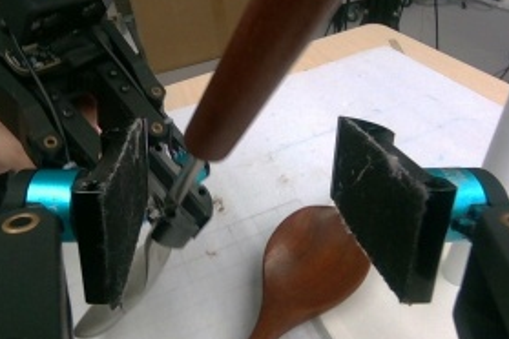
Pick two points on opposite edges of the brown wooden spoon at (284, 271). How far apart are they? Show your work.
Real size ≈ 6.2 cm
Opposite edges: (267, 244), (314, 316)
Size in the image = √((314 − 267)² + (316 − 244)²) = 86 px
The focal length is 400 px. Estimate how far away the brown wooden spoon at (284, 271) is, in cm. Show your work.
Depth = focal length × real size ÷ size in the image = 400 × 6.2 ÷ 86 = 28.8 cm
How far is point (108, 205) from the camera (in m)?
0.071
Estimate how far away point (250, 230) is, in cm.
34.9
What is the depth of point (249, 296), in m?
0.301
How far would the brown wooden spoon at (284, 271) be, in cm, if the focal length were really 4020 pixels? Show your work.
Depth = focal length × real size ÷ size in the image = 4020 × 6.2 ÷ 86 = 289.8 cm
